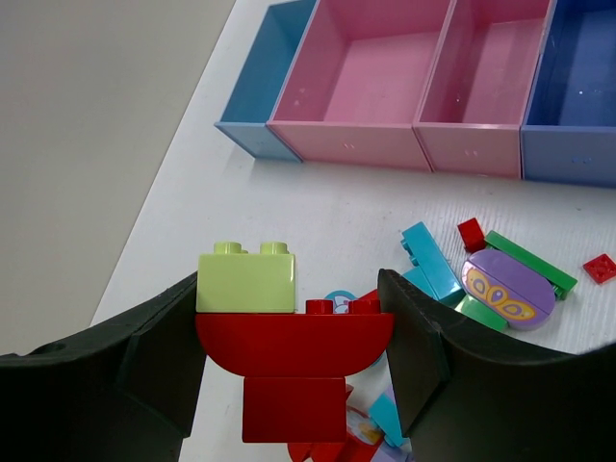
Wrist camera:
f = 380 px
1. Looking at this photo, what's the depth of the point at 394,101?
[1] 0.39 m
[2] 0.86 m
1
2. Which has the lower depth value, the point at 380,426 or the point at 476,118?
[1] the point at 380,426
[2] the point at 476,118
1
3. Work out which of the point at 595,336 and the point at 335,67 is closer to the camera.
[1] the point at 335,67
[2] the point at 595,336
2
4. which of the point at 190,154 and the point at 418,273 does the camera see from farther away
[1] the point at 418,273
[2] the point at 190,154
2
5. Any idea how far the point at 394,101 is from the point at 595,336?
[1] 2.76 m
[2] 0.27 m
[3] 0.59 m
[4] 1.28 m
2
